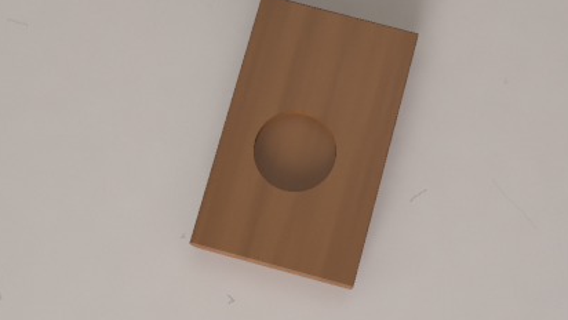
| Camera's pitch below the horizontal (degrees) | 79 |
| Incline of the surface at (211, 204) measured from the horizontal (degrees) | 0 |
